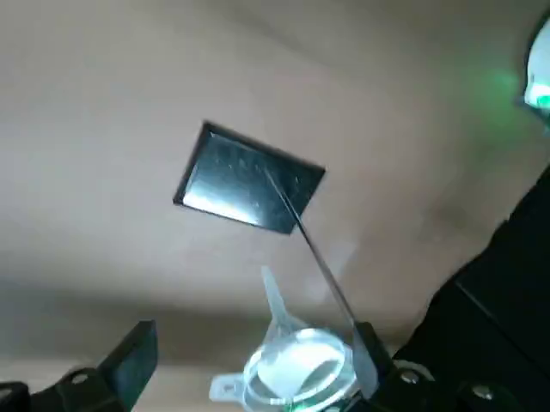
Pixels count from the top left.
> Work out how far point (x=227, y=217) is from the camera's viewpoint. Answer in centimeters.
52.8 cm
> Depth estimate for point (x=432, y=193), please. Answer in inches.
25.2 in
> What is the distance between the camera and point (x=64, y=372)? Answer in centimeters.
62.0 cm
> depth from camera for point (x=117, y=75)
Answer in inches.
15.7 in
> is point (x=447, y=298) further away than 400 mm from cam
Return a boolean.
true
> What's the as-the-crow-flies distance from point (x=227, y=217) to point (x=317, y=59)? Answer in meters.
0.267 m
